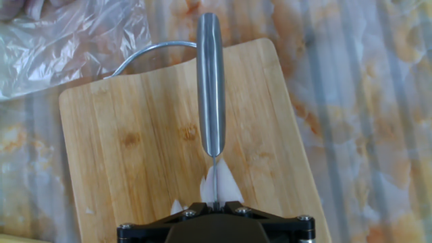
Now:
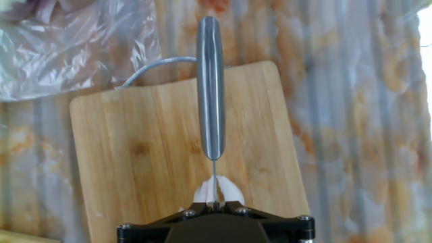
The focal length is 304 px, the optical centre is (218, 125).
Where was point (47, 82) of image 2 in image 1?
[37, 76]
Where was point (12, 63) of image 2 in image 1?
[3, 61]
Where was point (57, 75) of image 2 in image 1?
[46, 69]
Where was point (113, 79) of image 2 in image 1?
[103, 71]
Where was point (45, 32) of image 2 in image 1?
[35, 28]
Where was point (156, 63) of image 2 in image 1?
[146, 49]
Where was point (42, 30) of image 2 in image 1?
[33, 26]
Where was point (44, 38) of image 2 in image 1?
[34, 33]
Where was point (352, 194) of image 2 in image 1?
[368, 179]
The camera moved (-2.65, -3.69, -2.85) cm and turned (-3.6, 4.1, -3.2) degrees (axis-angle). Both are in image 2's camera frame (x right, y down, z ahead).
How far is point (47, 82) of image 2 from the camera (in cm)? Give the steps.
In image 1: (37, 76)
Lens distortion: small
Without the rotation = (37, 76) rotated by (3.6, -4.1, 3.2) degrees = (7, 42)
Shift in x = 7 - 47 = -40 px
Pixels from centre = 7 - 218 = -211 px
Depth = (focal length * move right - pixels from centre * move ahead) / shift = (304 * (-2.65) - (-211) * (-2.85)) / (-40) = (-805.6 - 601.35) / (-40) = -1406.95 / (-40) = 35.2 cm
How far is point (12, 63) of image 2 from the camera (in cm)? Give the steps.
In image 1: (3, 61)
Lens distortion: small
Without the rotation = (3, 61) rotated by (3.6, -4.1, 3.2) degrees = (-31, 23)
Shift in x = -31 - 12 = -43 px
Pixels from centre = -31 - 218 = -249 px
Depth = (focal length * move right - pixels from centre * move ahead) / shift = (304 * (-2.65) - (-249) * (-2.85)) / (-43) = (-805.6 - 709.65) / (-43) = -1515.25 / (-43) = 35.2 cm
